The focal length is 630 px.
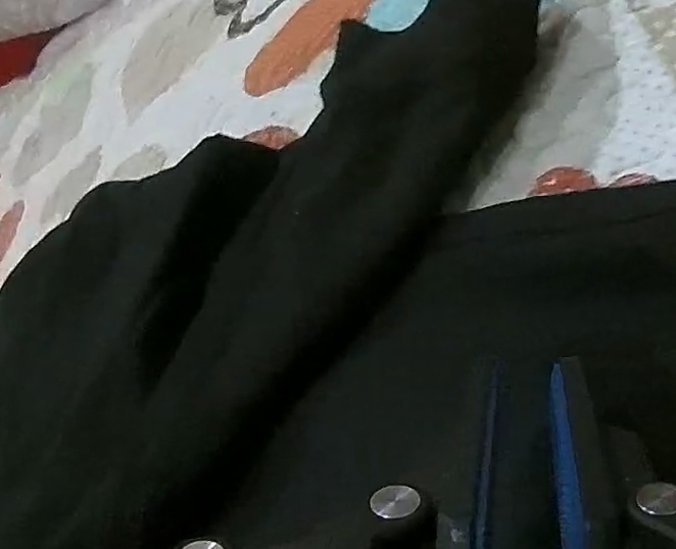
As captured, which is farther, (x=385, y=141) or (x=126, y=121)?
(x=126, y=121)

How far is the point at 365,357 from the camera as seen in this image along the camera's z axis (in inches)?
7.28

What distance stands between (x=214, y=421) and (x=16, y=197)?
15.82 inches

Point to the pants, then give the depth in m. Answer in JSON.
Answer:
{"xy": [660, 289], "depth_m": 0.140}

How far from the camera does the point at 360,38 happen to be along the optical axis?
9.61 inches

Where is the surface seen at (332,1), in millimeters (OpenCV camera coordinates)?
(-9, -146, 320)

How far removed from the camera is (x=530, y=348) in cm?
15.6

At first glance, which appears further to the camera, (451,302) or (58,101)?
(58,101)

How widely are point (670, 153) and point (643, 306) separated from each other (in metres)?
0.05

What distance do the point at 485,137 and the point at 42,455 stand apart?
0.21 meters

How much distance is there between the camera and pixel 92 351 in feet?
0.80

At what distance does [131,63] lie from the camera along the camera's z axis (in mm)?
473

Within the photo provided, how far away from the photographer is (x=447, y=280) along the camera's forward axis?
18.2 centimetres

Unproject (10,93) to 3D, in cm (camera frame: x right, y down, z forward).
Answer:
(-43.7, -21.3, 71.4)

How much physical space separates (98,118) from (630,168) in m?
0.41

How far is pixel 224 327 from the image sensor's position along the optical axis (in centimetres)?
21.5

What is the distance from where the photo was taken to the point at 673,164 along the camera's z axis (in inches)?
6.34

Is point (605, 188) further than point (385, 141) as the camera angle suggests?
No
